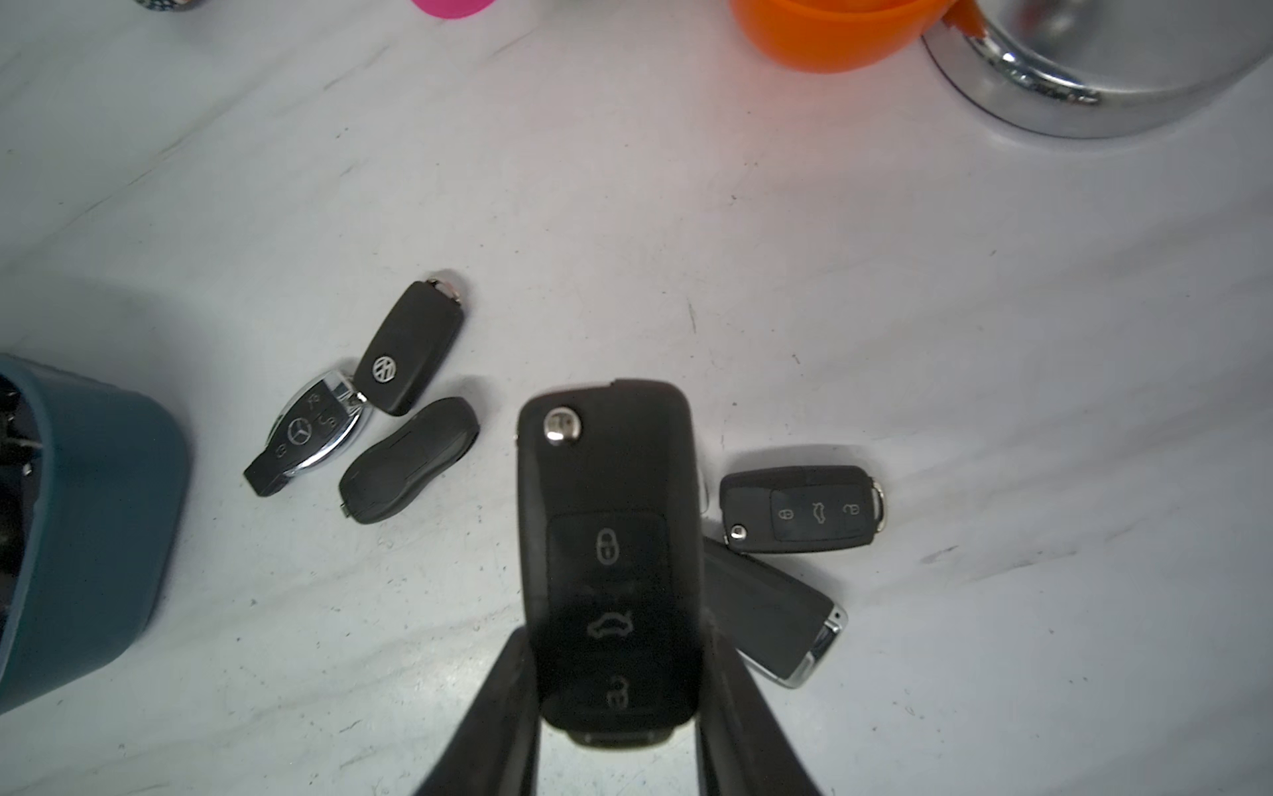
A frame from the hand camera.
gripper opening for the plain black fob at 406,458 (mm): 30
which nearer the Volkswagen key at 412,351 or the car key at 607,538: car key
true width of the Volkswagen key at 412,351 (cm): 3.6
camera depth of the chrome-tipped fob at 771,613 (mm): 190
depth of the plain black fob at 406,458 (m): 0.214
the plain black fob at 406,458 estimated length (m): 0.078
